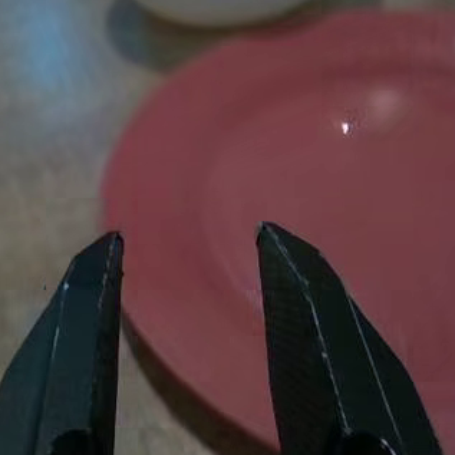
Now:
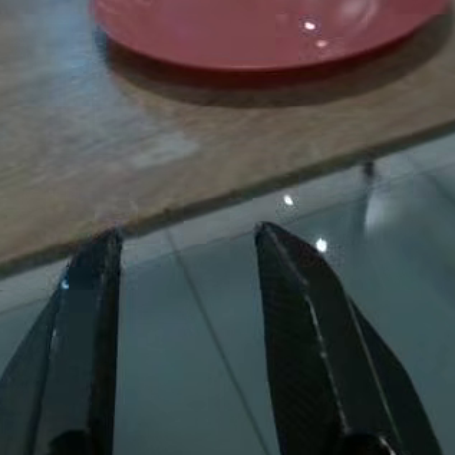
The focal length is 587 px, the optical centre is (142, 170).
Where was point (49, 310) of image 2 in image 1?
on the gripper
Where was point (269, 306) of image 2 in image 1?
on the gripper
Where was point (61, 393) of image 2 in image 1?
on the gripper
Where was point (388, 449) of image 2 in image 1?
on the gripper
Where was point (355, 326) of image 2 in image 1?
on the gripper
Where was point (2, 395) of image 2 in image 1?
on the gripper
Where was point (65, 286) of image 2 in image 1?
on the gripper
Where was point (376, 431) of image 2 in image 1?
on the gripper
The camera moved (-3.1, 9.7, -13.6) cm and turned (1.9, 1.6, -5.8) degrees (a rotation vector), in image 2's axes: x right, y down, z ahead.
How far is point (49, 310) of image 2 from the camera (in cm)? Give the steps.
Match in image 1: it moves with the camera, so can't triangulate
Estimated depth ≈ 8.3 cm
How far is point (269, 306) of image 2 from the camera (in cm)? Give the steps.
Match in image 1: it moves with the camera, so can't triangulate
Estimated depth ≈ 10.0 cm
